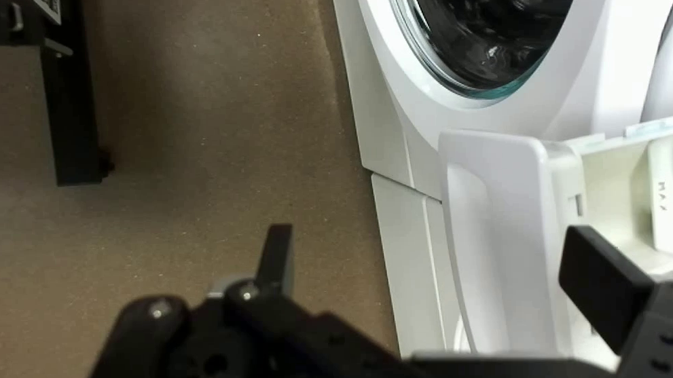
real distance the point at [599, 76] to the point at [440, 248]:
45.8 cm.
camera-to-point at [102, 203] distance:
88.8 cm.
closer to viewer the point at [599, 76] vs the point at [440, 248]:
The point at [599, 76].
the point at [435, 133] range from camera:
52.3 cm.
